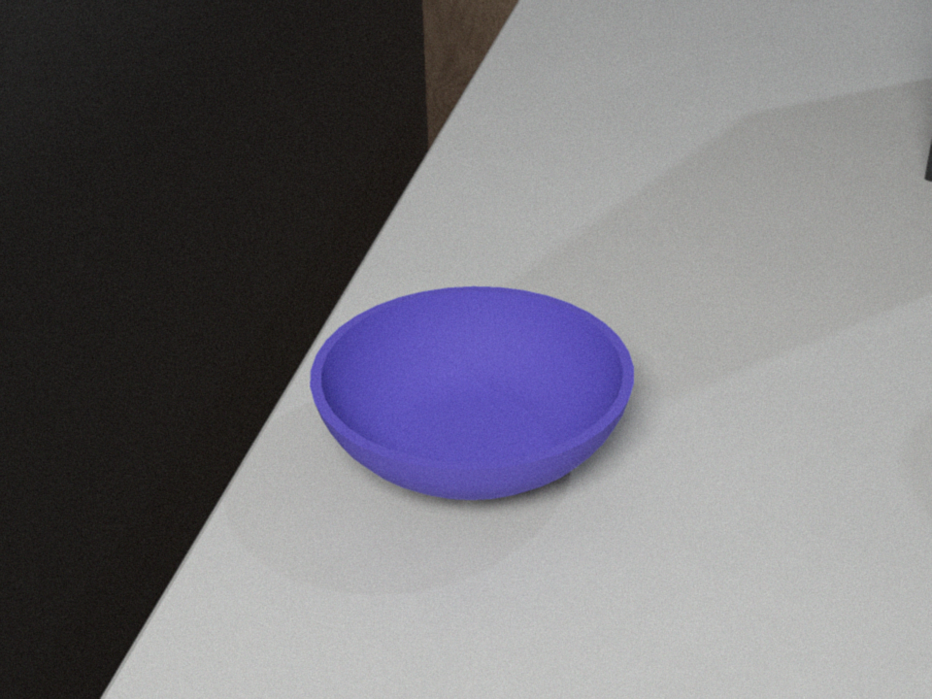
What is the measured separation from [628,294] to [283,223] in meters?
0.374

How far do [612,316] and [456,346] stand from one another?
0.197ft

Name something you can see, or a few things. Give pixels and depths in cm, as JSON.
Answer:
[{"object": "bowl", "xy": [472, 389], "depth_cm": 38.7}]

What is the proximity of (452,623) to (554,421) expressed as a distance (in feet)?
0.255

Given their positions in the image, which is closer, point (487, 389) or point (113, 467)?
point (487, 389)

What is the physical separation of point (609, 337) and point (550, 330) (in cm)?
2.3

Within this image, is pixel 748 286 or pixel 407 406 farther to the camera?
pixel 748 286

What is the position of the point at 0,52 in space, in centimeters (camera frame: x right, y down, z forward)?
(-16.4, -10.4, 47.2)

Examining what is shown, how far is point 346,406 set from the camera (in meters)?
0.366

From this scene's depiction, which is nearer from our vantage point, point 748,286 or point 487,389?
point 487,389

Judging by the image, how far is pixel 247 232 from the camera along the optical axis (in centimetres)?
71.8

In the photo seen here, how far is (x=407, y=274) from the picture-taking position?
0.451 metres

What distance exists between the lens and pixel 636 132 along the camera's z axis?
54.2 cm

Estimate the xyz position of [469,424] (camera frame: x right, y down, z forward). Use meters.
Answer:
(0.001, 0.021, 0.373)

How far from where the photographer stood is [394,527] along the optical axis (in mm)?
344

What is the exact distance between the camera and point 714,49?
2.022 ft

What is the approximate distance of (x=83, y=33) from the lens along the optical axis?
52.8 centimetres

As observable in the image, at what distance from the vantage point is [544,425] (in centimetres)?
37.2
